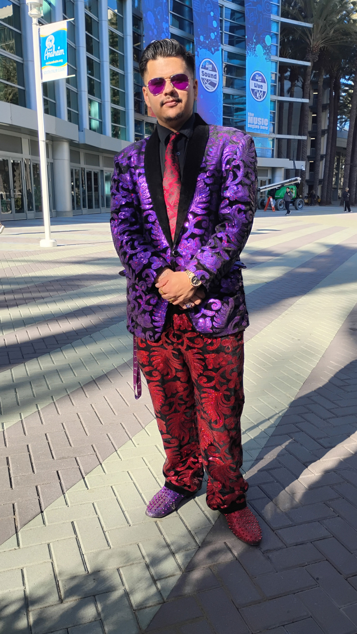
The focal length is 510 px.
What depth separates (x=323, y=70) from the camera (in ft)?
155

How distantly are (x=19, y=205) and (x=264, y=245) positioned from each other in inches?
546

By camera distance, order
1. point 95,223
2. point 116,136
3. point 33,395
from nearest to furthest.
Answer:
point 33,395, point 95,223, point 116,136

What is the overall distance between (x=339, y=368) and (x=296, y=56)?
5536 cm

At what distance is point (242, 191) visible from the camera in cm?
202

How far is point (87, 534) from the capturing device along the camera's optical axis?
238 centimetres

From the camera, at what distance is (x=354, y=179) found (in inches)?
1903

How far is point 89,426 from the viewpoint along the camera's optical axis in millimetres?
3453

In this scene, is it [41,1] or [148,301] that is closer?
[148,301]

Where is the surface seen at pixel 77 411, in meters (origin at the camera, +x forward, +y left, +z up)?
(3.67, 0.73, -0.69)

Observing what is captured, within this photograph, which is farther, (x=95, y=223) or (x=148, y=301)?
(x=95, y=223)

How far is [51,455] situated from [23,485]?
13.0 inches

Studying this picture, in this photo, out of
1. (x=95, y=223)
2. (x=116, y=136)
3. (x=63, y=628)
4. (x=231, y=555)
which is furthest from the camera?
(x=116, y=136)

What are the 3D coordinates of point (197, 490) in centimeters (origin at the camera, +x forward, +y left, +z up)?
(266, -10, -91)

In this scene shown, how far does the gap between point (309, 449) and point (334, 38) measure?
49.8 meters

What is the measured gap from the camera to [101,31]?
29.8 meters

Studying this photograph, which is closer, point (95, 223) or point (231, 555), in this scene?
point (231, 555)

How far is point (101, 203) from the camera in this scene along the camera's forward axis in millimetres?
32594

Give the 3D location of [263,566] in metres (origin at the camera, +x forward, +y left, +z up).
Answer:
(2.16, -0.36, -1.07)

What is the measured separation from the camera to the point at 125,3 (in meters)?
32.3

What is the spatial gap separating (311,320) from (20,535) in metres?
4.84

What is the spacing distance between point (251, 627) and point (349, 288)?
24.2ft

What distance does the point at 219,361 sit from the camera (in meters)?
2.16
